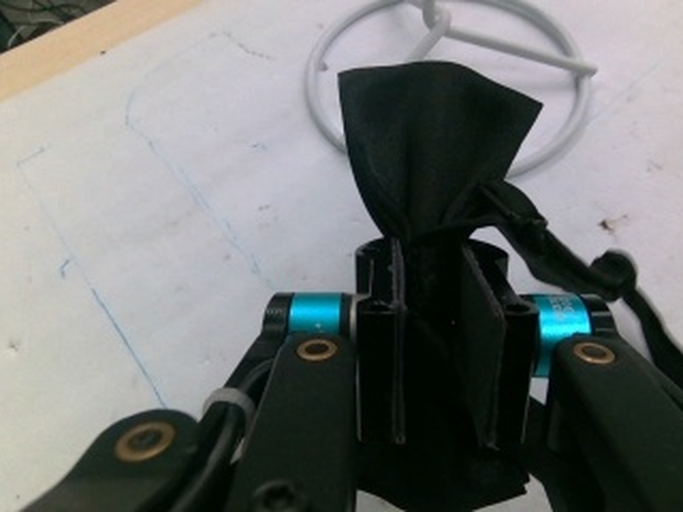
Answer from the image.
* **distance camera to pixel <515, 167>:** 8 in
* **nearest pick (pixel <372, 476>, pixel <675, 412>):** Pixel <675, 412>
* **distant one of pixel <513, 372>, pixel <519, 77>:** Pixel <519, 77>
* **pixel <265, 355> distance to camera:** 3 in
